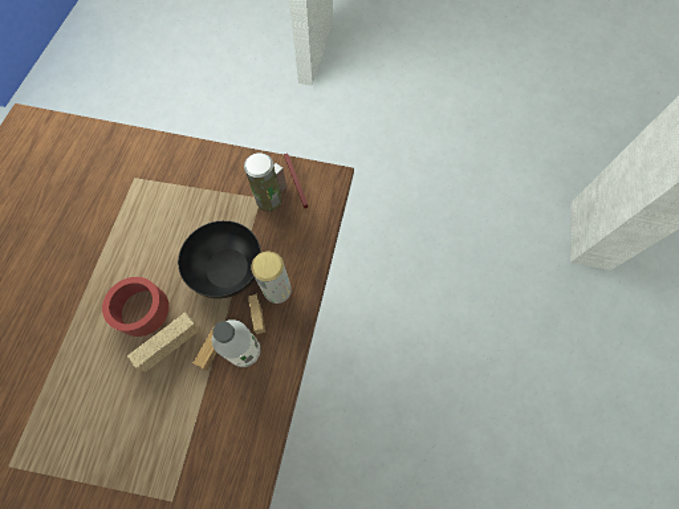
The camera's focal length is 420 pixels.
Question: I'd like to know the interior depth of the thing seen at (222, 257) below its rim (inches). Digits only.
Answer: 2.2

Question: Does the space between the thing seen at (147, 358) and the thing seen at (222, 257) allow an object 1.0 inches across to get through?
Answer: yes

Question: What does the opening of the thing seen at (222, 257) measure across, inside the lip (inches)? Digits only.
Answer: 5.8

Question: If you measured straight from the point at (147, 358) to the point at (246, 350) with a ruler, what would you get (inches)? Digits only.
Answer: 7.3

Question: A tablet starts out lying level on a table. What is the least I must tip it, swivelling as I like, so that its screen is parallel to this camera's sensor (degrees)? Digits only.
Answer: 23

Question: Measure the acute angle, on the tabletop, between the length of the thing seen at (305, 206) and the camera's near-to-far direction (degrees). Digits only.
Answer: 21

